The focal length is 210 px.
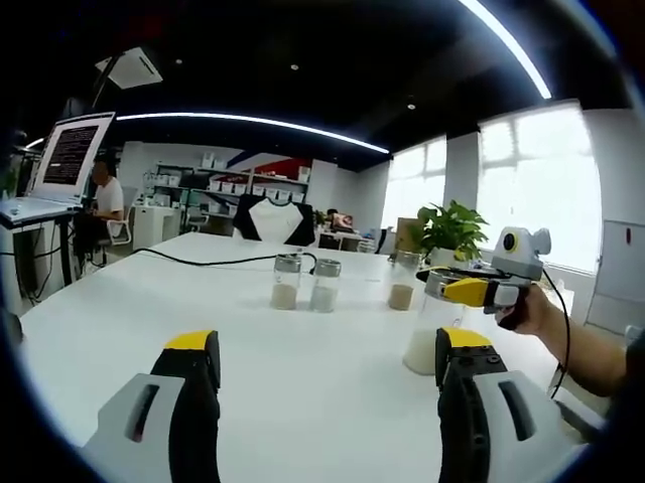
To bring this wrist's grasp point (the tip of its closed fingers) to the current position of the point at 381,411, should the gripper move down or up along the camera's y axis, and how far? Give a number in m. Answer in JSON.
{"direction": "down", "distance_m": 0.103}

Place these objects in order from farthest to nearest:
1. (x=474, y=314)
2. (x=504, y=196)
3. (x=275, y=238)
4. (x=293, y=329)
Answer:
(x=504, y=196)
(x=275, y=238)
(x=474, y=314)
(x=293, y=329)

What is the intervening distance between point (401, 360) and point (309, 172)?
17.124 feet

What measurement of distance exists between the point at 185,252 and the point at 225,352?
505 mm

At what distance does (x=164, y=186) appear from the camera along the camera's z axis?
3.94m

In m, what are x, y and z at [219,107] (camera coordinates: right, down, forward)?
(-1.973, -2.355, 2.867)

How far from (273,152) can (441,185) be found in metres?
3.97

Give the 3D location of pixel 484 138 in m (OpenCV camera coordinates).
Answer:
(2.065, -1.350, 2.043)

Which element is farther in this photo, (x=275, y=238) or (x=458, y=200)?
(x=458, y=200)

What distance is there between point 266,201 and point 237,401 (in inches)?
45.88

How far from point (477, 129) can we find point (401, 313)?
2989 millimetres

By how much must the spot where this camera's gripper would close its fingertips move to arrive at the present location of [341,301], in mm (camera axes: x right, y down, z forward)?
(26, 78, 299)

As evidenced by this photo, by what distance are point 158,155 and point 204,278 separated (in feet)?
19.38

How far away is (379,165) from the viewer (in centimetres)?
459.6

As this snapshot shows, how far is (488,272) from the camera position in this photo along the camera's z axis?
0.735ft

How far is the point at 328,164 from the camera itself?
5.25 meters

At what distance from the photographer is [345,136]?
148.88 inches

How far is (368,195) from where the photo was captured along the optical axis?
4925mm

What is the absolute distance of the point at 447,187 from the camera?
266.9cm

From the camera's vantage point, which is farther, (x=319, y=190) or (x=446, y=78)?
(x=319, y=190)

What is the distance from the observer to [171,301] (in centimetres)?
25.3

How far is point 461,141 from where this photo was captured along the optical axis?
239.9cm

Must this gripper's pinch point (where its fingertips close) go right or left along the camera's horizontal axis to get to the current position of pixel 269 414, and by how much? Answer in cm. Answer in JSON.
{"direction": "left", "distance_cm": 4.5}

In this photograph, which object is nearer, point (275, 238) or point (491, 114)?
point (275, 238)

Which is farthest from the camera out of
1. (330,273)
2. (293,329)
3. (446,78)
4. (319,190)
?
(319,190)

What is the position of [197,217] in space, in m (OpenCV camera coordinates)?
(-2.918, -0.467, 3.997)

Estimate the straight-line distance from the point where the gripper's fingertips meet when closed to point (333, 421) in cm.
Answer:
9.7
